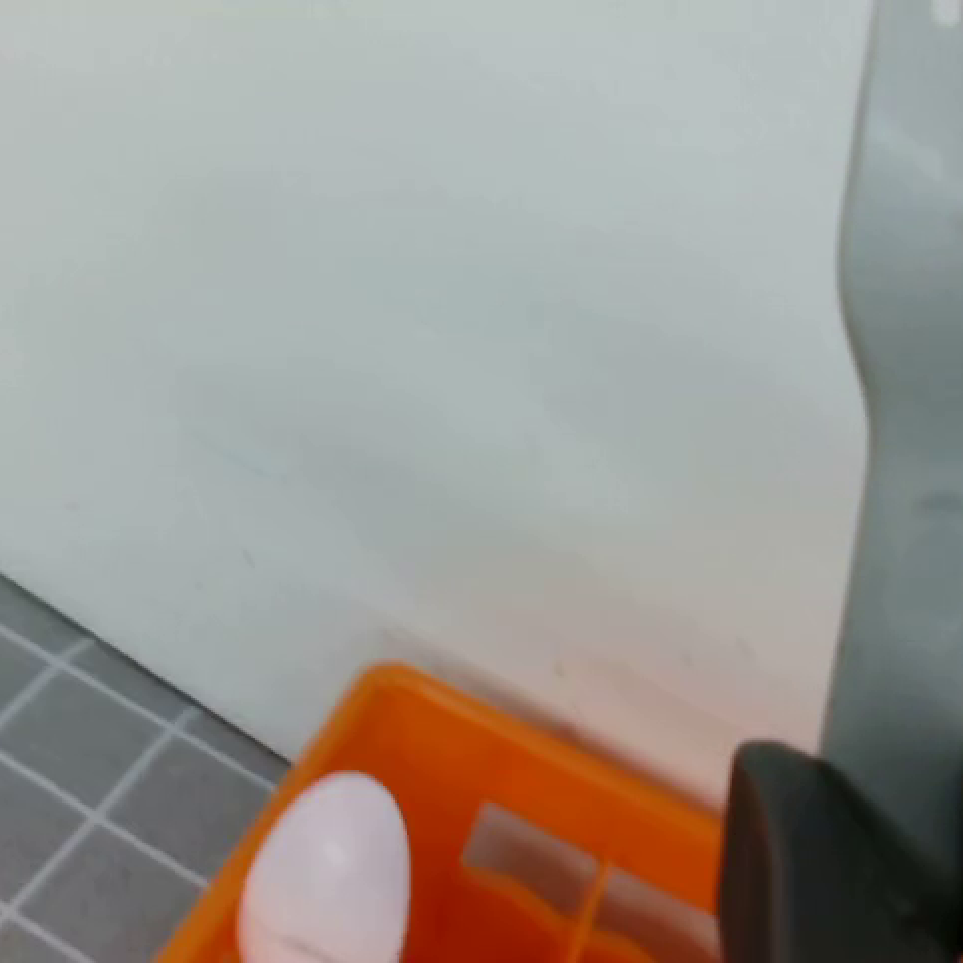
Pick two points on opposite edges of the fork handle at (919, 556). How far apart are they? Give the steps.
True size ≈ 3.8 cm
Edges: (890, 824), (935, 409)
Apparent size = √((935 - 890)² + (824 - 409)²) = 417 px
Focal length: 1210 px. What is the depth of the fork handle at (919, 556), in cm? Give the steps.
Depth = focal length × true size / apparent size = 1210 × 3.8 / 417 = 11.0 cm
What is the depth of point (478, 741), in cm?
31.0
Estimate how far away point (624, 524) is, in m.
0.303
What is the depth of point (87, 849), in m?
0.376
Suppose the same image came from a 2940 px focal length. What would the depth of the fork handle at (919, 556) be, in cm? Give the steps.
Depth = focal length × true size / apparent size = 2940 × 3.8 / 417 = 26.8 cm
